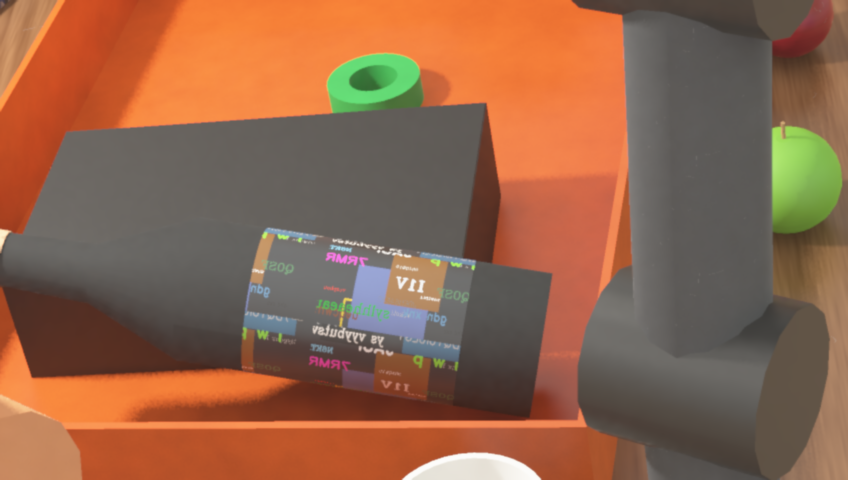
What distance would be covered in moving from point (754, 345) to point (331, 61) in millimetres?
693

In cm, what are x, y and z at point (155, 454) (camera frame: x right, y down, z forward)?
(-13.3, 10.6, 107.5)

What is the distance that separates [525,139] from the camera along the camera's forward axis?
53.43 inches

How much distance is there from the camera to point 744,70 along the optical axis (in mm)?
776

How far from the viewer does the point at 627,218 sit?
1180 millimetres

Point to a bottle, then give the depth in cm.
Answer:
(307, 308), 109.5 cm

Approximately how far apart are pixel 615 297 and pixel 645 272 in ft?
0.105

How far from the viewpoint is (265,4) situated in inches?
61.02

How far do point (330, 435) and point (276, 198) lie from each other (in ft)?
0.697

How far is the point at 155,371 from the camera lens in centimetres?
121.9

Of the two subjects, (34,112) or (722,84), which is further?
(34,112)

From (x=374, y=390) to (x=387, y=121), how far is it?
0.210 metres

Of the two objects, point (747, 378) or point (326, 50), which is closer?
point (747, 378)

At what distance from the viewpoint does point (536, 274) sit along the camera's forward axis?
1115mm

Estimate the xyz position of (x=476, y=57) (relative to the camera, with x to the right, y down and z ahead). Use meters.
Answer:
(0.035, -0.121, 1.447)

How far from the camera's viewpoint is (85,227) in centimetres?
122.6

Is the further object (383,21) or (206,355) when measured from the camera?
(383,21)

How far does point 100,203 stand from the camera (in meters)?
1.244
